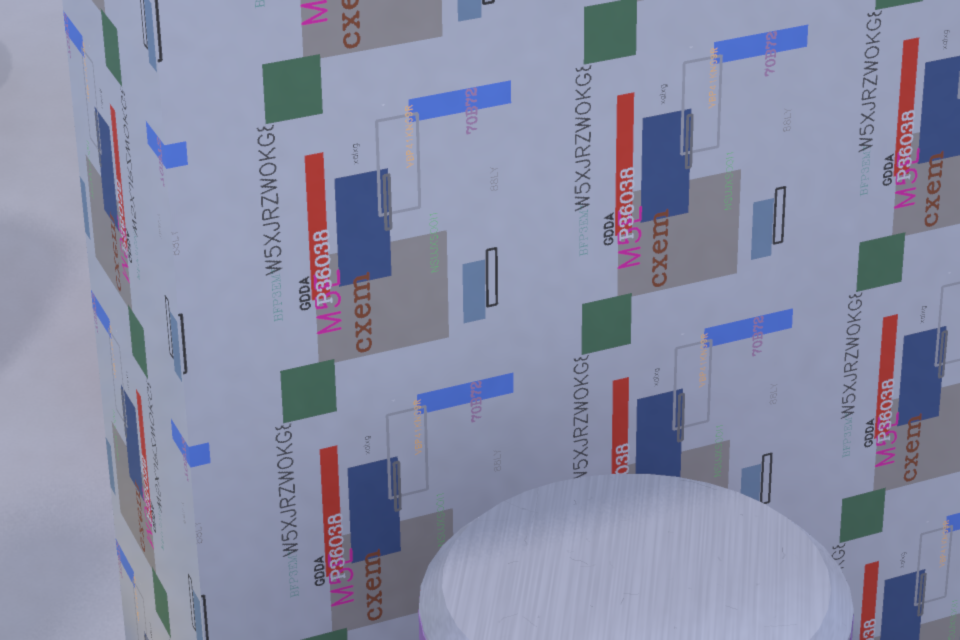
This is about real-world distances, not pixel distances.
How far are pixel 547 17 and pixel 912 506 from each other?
0.152m

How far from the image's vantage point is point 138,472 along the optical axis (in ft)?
1.671

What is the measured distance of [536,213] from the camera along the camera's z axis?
47.1 centimetres

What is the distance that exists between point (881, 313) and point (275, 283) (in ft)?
0.431

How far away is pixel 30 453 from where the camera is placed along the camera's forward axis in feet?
2.234

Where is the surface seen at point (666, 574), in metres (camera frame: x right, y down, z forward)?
(0.032, 0.043, 0.438)

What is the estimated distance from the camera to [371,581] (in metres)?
0.494

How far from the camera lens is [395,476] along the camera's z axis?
0.485m

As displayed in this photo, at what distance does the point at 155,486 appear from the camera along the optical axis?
0.497m

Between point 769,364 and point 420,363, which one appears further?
point 769,364

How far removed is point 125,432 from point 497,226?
9.5 cm

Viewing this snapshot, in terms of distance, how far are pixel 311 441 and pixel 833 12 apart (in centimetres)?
12.5

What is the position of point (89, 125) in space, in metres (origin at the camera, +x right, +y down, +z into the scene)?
(-0.074, -0.037, 0.486)

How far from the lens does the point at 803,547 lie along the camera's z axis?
445mm

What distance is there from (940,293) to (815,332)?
1.13 inches

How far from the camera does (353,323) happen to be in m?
0.466

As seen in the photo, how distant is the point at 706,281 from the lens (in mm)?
494

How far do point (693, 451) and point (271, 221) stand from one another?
110 millimetres

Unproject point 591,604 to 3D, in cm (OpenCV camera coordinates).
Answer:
(1.9, 4.8, 43.1)

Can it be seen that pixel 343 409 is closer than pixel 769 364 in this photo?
Yes
